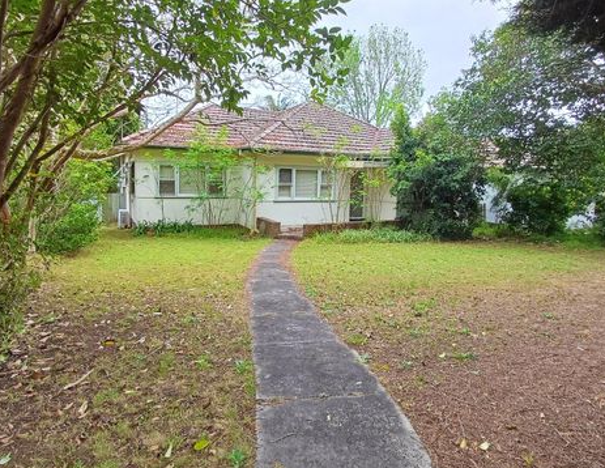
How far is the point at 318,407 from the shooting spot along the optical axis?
10.1ft

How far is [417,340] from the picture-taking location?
4.41m

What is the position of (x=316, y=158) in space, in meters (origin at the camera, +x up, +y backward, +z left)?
(2.79, -14.59, -0.54)

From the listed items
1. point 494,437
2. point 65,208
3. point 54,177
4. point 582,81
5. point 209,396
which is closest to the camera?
point 494,437

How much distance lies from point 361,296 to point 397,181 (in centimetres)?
872

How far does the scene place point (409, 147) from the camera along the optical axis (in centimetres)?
1416

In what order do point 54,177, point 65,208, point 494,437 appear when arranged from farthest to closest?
point 65,208 > point 54,177 > point 494,437

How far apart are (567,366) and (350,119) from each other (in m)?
15.9

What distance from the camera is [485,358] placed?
3.90m

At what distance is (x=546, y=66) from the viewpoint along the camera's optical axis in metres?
11.5

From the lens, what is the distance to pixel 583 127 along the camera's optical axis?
12.1 meters

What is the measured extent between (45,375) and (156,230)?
10419 millimetres

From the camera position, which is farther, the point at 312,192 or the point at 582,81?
the point at 312,192

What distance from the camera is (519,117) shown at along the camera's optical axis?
12412 mm

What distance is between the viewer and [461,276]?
7848mm

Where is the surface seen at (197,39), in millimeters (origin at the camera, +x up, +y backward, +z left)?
(1675, -3373, 897)

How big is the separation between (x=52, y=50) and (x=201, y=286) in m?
4.27

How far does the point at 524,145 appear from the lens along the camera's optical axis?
12.8 metres

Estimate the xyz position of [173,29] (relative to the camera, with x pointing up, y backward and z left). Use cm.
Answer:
(183, -349, 115)

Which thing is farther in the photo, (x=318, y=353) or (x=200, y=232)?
(x=200, y=232)

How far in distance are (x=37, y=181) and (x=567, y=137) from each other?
13.9 m

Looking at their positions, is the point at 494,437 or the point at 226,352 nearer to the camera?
the point at 494,437

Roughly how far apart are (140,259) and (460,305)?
7.01m
